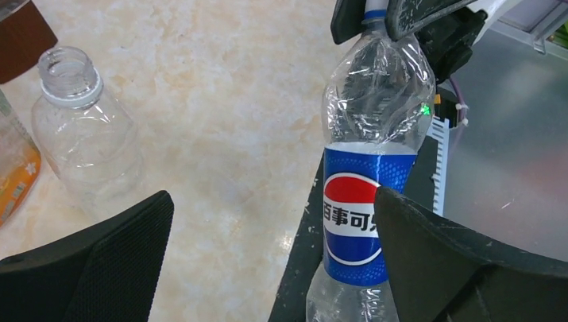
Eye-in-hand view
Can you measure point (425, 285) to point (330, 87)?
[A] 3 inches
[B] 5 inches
[B]
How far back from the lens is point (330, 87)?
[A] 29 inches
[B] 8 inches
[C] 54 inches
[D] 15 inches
[B]
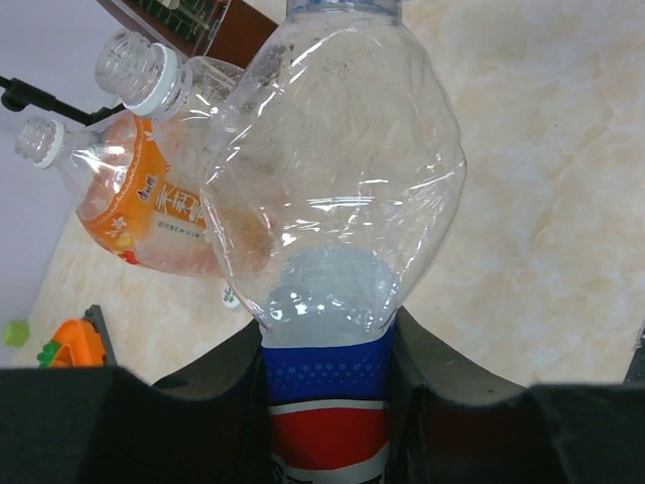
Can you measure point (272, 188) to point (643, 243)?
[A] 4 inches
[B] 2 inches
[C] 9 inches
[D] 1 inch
[C]
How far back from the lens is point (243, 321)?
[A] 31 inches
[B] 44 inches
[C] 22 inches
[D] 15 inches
[D]
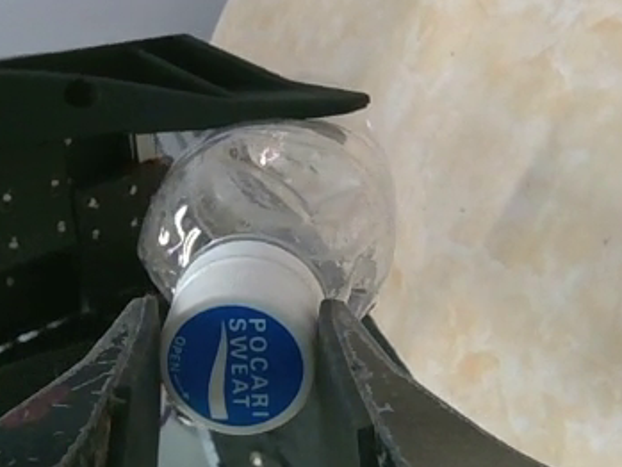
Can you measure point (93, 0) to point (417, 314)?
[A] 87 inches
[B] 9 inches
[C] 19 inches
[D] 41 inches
[C]
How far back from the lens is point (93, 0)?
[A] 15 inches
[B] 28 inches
[B]
